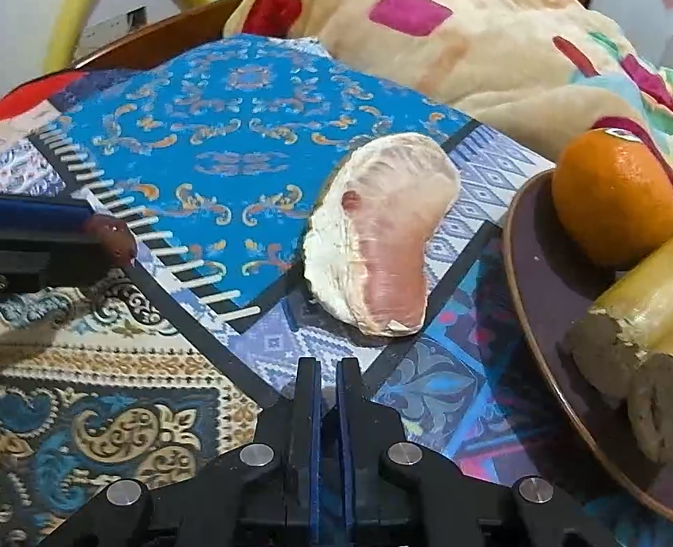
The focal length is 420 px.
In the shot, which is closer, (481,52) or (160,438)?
(160,438)

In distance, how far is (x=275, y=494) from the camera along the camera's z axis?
0.071 m

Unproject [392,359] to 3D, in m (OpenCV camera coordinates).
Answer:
(0.019, 0.029, 0.141)

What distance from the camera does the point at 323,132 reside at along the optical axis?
22.0 cm

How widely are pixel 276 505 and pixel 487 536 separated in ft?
0.130

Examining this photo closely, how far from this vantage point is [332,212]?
15.2 cm

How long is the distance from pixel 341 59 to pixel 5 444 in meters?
0.507

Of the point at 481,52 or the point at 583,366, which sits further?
the point at 481,52

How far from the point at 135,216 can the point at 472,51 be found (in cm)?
41.3

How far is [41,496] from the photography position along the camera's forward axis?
0.090 m

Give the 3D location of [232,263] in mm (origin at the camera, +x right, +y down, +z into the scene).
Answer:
(-40, -4, 158)

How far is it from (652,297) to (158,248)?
0.185 m

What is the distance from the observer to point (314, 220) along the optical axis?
14.8cm

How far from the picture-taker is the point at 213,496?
64mm

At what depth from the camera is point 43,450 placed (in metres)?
0.099

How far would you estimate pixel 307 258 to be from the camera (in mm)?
142

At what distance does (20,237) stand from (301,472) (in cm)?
10.0

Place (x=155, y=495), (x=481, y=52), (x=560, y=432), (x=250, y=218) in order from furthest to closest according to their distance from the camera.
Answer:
(x=481, y=52)
(x=250, y=218)
(x=560, y=432)
(x=155, y=495)

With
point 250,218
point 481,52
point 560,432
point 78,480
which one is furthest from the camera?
point 481,52

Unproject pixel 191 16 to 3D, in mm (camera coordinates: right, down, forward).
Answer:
(-214, -387, 522)

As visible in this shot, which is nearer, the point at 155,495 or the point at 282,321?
the point at 155,495

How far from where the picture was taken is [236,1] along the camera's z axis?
576mm

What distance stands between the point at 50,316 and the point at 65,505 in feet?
0.230
